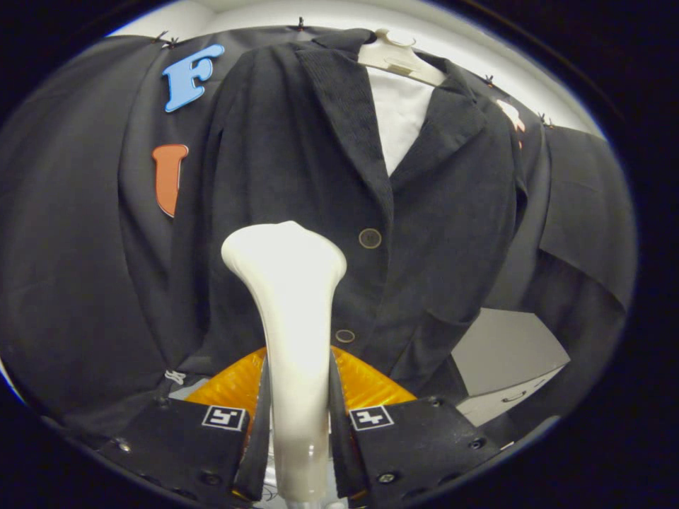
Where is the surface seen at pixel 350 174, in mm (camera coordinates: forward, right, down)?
(185, 11, -77)

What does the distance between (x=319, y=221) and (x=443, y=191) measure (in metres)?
0.13

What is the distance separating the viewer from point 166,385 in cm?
84.4

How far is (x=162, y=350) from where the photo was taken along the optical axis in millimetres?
820

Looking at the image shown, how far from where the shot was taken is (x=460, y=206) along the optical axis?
21.7 cm

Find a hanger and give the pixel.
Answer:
[395,53]

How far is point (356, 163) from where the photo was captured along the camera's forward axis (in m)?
0.18

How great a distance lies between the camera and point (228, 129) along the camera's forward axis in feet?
0.55

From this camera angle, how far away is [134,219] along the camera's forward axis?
1.801 ft

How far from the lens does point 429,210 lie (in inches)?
8.37

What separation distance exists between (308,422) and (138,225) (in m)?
0.85

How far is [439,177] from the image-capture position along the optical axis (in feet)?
0.66

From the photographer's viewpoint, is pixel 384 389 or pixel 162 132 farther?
pixel 162 132

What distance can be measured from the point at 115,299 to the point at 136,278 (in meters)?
0.14

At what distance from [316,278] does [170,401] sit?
0.11 m

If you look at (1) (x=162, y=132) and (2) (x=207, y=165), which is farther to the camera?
(1) (x=162, y=132)

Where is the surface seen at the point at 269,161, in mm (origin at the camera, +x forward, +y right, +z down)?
(177, -57, -93)

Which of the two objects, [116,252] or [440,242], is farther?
[116,252]
